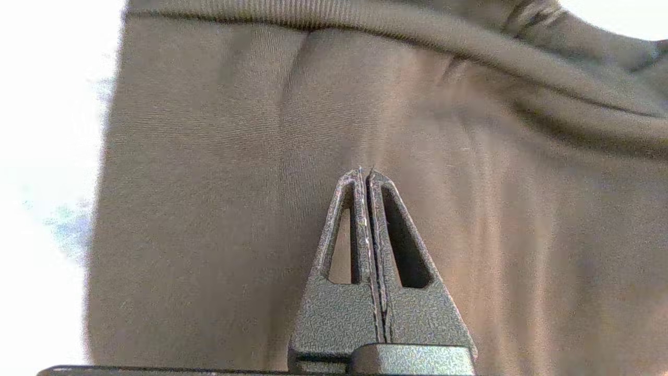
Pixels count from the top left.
**how far away is the fabric at (209, 156) from the surface at (23, 96)
Measure in meters.**
around 0.078 m

**How much depth separates the surface at (226, 69) from the surface at (473, 94)? Measure in meters.**
around 0.052 m

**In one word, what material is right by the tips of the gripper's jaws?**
Fabric

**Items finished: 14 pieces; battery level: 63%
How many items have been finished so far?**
14 pieces

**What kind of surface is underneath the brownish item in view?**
a white surface

**For this image, determine the depth of the surface at (210, 71). Measure in meters.**
around 0.180 m

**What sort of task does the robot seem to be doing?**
handling or folding cloth

